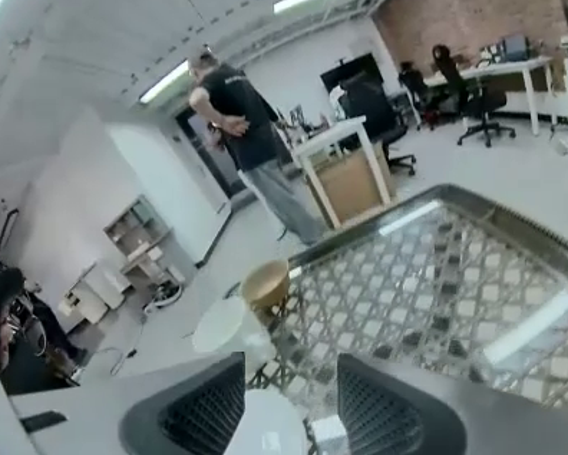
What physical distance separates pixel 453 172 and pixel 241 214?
3.90 meters

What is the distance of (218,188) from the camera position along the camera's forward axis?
210.92 inches

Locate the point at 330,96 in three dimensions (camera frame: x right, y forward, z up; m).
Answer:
(0.767, 3.387, 2.220)

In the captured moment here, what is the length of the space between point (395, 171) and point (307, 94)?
3.17 metres

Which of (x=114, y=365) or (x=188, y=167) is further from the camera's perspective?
(x=188, y=167)

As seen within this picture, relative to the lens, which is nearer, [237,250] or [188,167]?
[237,250]

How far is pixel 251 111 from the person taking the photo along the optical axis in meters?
1.27

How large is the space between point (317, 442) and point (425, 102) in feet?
14.42

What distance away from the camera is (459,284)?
0.809 ft

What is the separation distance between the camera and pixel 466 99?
6.225ft

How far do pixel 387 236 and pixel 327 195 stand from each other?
1.53 metres

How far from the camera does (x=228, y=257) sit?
290.8 centimetres

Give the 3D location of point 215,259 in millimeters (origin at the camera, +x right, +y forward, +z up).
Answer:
(-1035, 3178, -466)

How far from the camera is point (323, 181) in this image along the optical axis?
1863mm

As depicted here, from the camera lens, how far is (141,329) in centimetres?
246.3

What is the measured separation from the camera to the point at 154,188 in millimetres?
2937

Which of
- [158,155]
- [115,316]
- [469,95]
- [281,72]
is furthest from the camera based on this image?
[281,72]

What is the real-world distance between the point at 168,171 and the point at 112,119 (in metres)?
1.23

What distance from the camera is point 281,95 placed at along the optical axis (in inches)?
175.08

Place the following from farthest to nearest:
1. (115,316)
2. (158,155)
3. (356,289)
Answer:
(158,155)
(115,316)
(356,289)

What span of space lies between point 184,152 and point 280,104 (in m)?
2.33

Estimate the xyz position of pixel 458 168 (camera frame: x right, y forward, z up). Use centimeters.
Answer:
(170.0, 177.1, 62.1)
